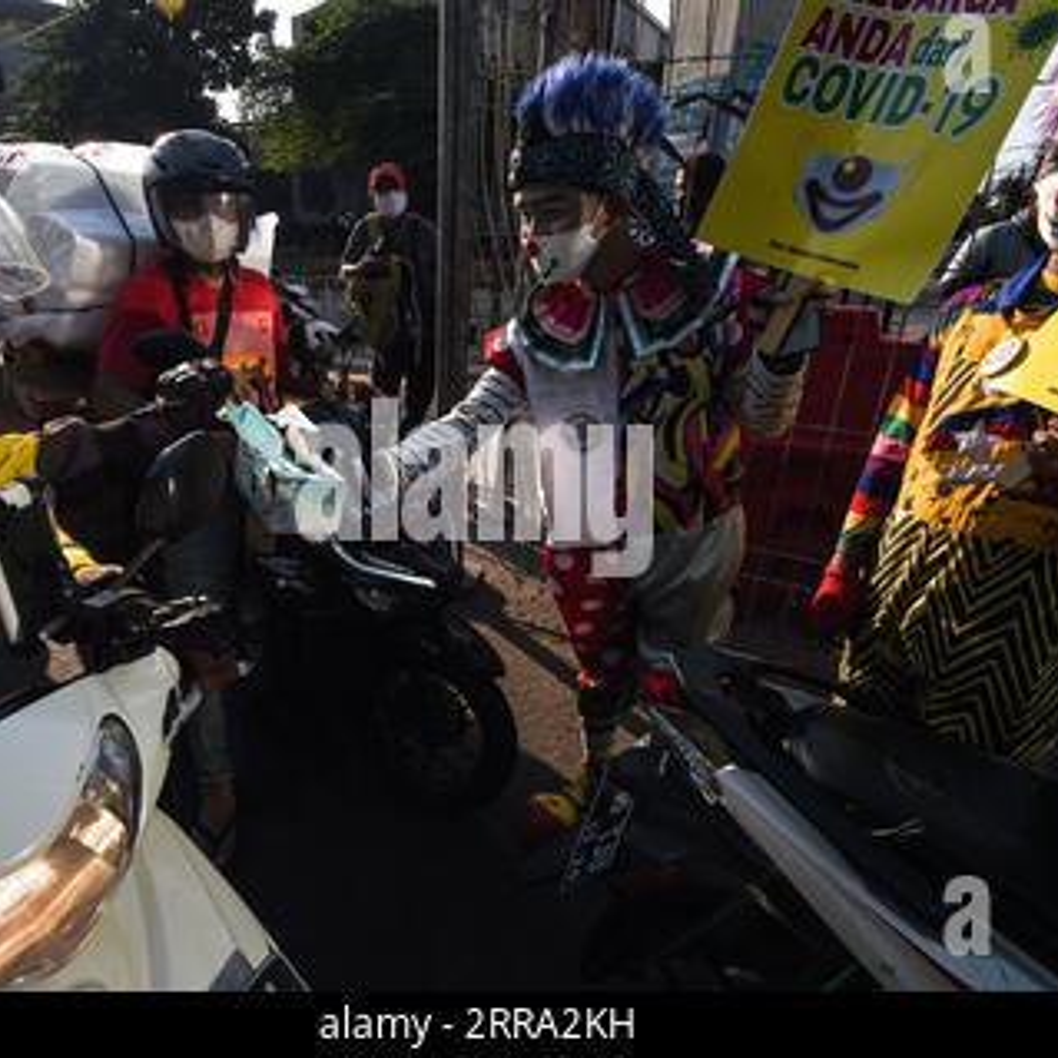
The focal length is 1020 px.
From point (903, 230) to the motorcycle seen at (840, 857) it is 3.3 feet.
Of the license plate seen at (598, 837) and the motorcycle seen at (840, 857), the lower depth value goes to the motorcycle.
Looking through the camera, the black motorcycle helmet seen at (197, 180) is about 8.7 feet away.
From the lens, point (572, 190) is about 6.8 feet away.
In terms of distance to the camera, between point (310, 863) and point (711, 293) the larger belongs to point (310, 863).
